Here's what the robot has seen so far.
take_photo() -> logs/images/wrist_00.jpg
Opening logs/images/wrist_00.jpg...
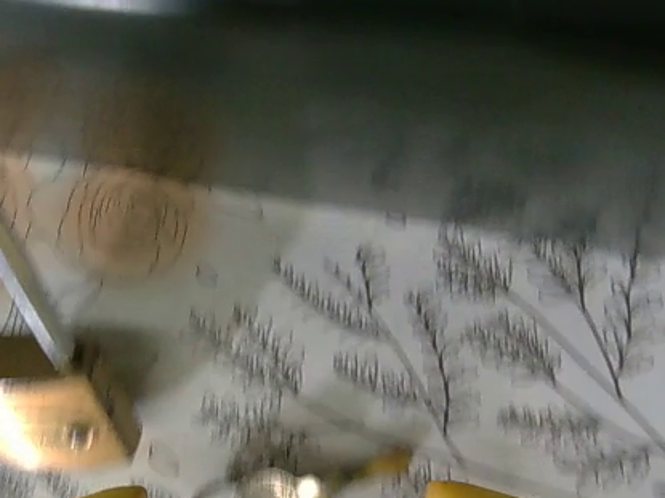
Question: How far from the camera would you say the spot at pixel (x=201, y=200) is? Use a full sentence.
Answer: Looking through the camera, the spot at pixel (x=201, y=200) is about 123 mm away.

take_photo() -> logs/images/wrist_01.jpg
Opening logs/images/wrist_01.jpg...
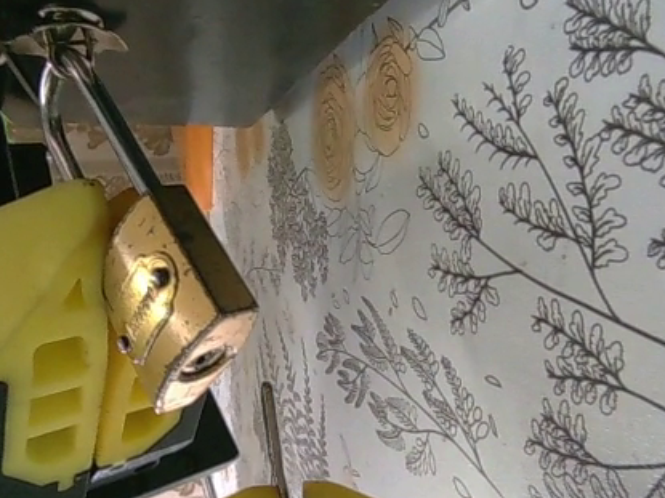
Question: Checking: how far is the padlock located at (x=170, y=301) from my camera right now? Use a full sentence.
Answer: The camera depth at the padlock located at (x=170, y=301) is 96 mm.

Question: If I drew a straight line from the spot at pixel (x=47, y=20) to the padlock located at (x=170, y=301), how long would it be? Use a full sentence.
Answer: The distance from the spot at pixel (x=47, y=20) to the padlock located at (x=170, y=301) is 55 mm.

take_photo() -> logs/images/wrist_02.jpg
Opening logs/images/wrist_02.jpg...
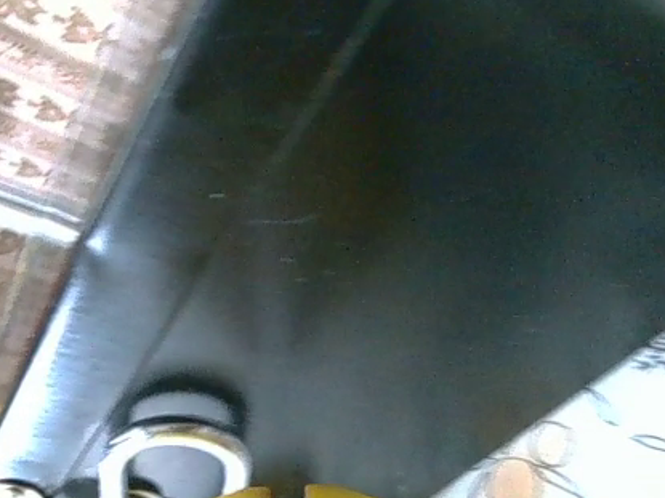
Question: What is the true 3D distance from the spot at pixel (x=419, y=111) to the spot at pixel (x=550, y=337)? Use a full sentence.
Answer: The actual distance between the spot at pixel (x=419, y=111) and the spot at pixel (x=550, y=337) is close to 47 mm.

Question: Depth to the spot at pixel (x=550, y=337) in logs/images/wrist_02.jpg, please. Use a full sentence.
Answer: The z-distance from the camera to the spot at pixel (x=550, y=337) in logs/images/wrist_02.jpg is 103 mm.

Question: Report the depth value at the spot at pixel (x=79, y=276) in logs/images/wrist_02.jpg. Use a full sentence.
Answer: Seen from the camera, the spot at pixel (x=79, y=276) in logs/images/wrist_02.jpg lies at a depth of 82 mm.

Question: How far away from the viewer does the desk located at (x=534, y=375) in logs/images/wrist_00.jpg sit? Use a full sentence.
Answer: The depth of the desk located at (x=534, y=375) in logs/images/wrist_00.jpg is 115 mm.

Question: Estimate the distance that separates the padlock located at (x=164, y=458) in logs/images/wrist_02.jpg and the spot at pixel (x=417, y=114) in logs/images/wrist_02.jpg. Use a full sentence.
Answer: The direct distance between the padlock located at (x=164, y=458) in logs/images/wrist_02.jpg and the spot at pixel (x=417, y=114) in logs/images/wrist_02.jpg works out to 72 mm.

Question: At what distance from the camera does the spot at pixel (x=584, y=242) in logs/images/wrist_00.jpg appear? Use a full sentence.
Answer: The z-distance from the camera to the spot at pixel (x=584, y=242) in logs/images/wrist_00.jpg is 113 mm.

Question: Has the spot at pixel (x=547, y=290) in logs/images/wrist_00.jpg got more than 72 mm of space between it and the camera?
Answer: Yes

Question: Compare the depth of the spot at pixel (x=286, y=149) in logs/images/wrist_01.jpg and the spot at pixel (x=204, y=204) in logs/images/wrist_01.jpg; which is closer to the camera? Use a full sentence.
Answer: Measured from the camera, the closer of the spot at pixel (x=286, y=149) in logs/images/wrist_01.jpg and the spot at pixel (x=204, y=204) in logs/images/wrist_01.jpg is the spot at pixel (x=286, y=149) in logs/images/wrist_01.jpg.

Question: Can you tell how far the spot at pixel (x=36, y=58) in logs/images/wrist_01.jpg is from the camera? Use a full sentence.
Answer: The spot at pixel (x=36, y=58) in logs/images/wrist_01.jpg sits 118 mm from the camera.

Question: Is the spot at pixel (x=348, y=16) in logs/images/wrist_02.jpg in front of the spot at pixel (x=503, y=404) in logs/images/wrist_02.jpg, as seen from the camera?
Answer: Yes

